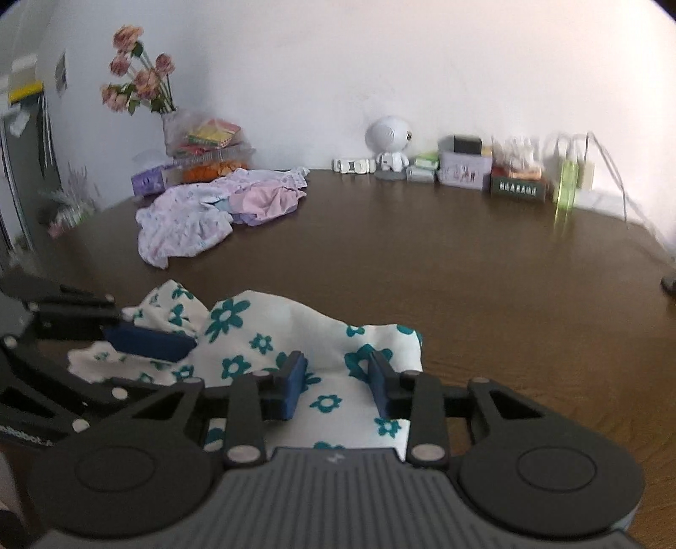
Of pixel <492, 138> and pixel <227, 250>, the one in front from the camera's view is pixel <227, 250>.
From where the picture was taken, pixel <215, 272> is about 0.327 meters away.
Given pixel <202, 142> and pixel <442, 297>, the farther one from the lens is pixel <202, 142>.
